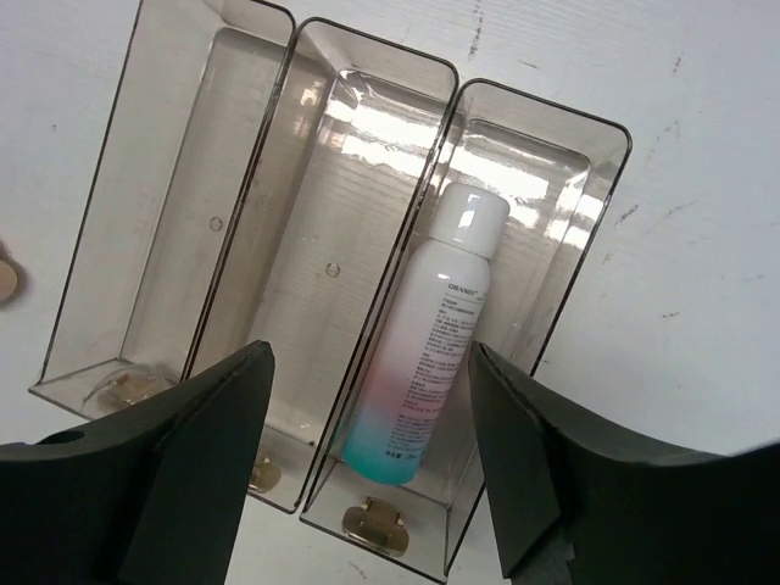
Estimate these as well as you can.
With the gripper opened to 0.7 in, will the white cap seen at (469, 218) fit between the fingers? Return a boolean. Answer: false
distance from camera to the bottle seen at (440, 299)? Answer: 23 cm
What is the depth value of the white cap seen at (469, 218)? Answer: 23 cm
